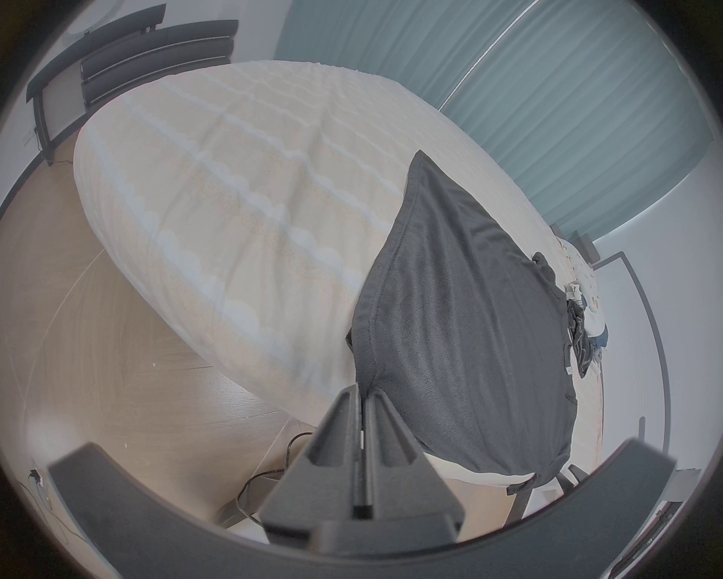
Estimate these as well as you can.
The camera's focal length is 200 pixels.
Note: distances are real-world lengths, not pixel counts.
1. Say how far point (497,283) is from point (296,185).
About 27.4 centimetres
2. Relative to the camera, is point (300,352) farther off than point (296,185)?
No
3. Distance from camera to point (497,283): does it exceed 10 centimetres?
Yes
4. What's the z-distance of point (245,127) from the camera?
About 17.1 centimetres
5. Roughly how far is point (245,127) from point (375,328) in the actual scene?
About 27.1 centimetres
